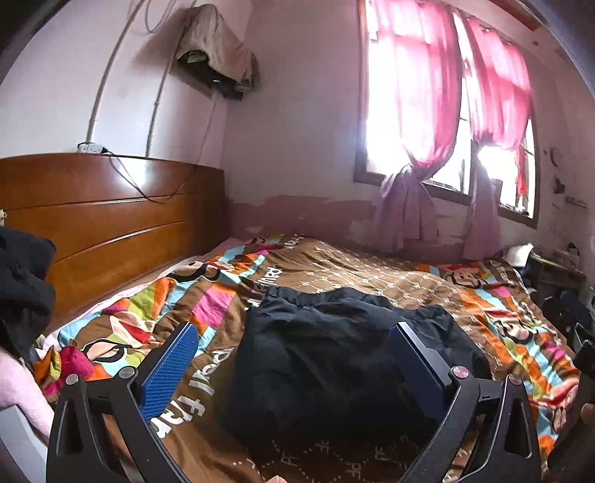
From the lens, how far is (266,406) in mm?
279

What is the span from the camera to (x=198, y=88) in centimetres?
101.7

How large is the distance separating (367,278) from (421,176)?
96.1 centimetres

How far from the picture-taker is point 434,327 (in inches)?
16.91

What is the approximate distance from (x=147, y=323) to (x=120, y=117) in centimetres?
82.0

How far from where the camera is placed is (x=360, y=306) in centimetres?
41.1

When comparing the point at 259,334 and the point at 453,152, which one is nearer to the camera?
the point at 259,334

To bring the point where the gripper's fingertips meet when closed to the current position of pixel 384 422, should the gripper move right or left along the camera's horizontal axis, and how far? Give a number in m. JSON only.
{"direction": "right", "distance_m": 0.144}

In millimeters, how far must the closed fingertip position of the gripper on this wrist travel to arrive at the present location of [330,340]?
255

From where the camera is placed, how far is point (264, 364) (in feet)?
1.079

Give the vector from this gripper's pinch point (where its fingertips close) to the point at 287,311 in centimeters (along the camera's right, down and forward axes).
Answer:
(-1.1, 6.8, 30.4)

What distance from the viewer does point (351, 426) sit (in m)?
0.272

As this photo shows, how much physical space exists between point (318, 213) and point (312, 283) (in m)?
0.816

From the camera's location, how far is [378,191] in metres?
1.405

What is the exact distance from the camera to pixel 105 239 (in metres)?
0.594

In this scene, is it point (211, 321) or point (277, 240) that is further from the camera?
point (277, 240)

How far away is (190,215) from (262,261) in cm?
48.7

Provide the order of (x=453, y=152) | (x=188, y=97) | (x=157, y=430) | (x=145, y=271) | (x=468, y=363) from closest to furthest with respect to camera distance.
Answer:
(x=157, y=430)
(x=468, y=363)
(x=145, y=271)
(x=188, y=97)
(x=453, y=152)

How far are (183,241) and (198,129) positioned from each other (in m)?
0.708

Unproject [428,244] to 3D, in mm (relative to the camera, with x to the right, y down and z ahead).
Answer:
(932, -96, 1386)

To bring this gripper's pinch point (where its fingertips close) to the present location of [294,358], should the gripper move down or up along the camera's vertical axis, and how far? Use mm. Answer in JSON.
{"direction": "down", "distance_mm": 125}

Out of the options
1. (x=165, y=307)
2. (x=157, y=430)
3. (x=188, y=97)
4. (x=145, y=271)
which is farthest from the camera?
(x=188, y=97)

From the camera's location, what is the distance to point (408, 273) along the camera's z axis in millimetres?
895

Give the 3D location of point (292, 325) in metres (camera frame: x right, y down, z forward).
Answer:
(-0.002, 0.119, 0.391)

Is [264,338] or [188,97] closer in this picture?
[264,338]

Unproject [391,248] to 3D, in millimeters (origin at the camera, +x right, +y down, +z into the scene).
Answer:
(626, -65, 1369)

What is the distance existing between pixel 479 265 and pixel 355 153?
1177 millimetres
